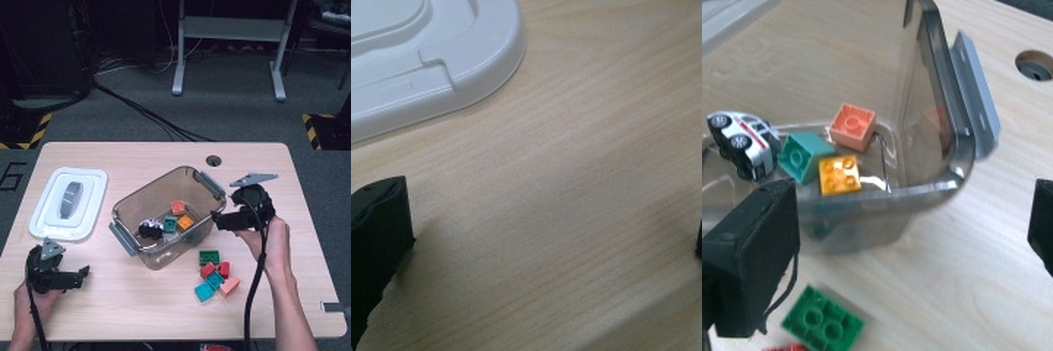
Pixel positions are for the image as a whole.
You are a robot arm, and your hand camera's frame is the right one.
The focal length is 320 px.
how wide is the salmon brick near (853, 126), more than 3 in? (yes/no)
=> no
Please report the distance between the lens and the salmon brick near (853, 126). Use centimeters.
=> 28.6 cm, roughly.
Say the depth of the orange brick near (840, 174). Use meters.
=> Maybe 0.259 m.
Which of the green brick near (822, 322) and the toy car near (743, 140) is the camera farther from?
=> The toy car lies farther out.
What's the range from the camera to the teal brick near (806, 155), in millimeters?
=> Depth: 267 mm.
